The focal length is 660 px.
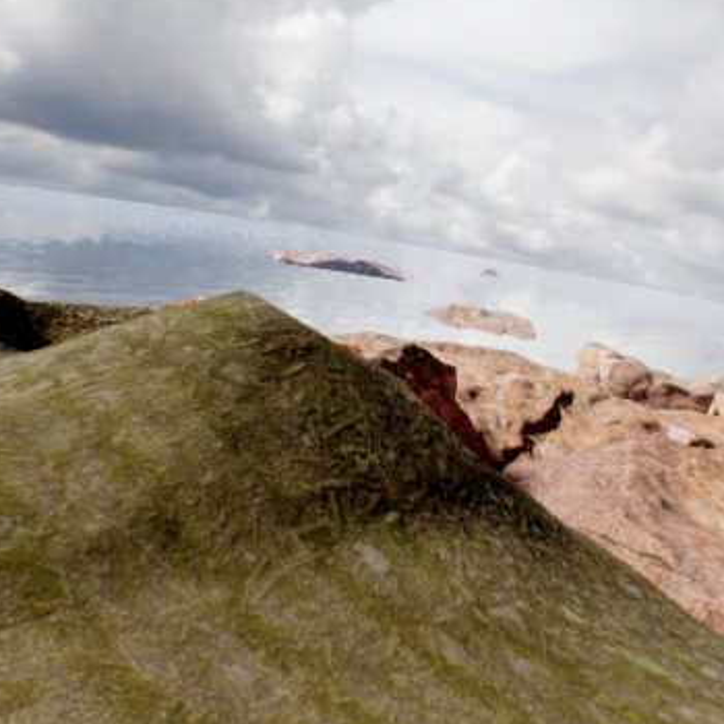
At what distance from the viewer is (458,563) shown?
20.4 m

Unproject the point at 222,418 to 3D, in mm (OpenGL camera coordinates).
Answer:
(-4031, -1564, -20963)

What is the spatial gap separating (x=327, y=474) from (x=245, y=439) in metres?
2.67

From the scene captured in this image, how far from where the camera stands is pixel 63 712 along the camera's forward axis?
12.4 m

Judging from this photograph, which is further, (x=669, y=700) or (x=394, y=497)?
(x=394, y=497)

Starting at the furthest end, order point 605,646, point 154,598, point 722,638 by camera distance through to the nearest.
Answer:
point 722,638 → point 605,646 → point 154,598

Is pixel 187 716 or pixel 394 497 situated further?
pixel 394 497

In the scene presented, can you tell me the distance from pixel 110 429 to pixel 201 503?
141 inches

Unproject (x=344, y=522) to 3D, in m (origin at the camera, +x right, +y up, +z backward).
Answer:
(-0.34, -4.40, -19.93)

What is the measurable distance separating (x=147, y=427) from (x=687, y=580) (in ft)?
84.6

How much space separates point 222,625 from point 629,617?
595 inches

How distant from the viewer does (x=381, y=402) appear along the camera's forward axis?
2533cm

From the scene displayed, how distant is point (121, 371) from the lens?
22.5 metres

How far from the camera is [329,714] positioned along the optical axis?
13629 millimetres

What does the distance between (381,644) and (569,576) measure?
1116cm

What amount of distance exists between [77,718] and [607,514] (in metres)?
33.8

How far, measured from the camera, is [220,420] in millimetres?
20881

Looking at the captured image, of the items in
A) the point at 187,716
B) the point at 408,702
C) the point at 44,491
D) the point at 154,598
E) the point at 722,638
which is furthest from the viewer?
the point at 722,638

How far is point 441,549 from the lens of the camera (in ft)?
67.5

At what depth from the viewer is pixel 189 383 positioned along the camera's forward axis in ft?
71.7

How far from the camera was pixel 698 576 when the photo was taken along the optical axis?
1268 inches

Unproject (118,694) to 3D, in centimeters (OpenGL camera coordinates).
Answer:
(-403, -554, -1300)

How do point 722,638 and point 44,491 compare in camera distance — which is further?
point 722,638
